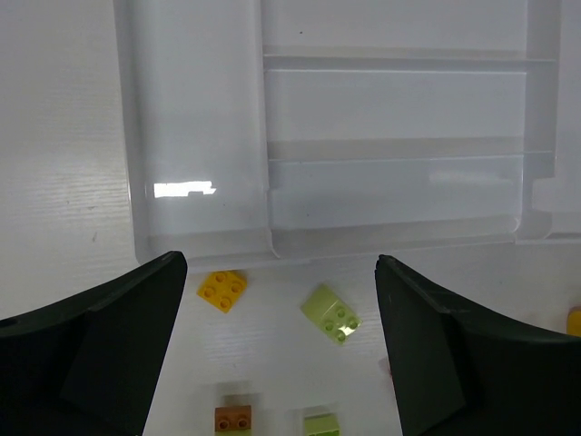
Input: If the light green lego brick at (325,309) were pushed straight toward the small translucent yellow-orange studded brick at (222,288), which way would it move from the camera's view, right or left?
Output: Left
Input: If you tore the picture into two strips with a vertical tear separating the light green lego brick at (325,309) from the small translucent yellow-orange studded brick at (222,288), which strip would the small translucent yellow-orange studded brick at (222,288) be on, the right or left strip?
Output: Left
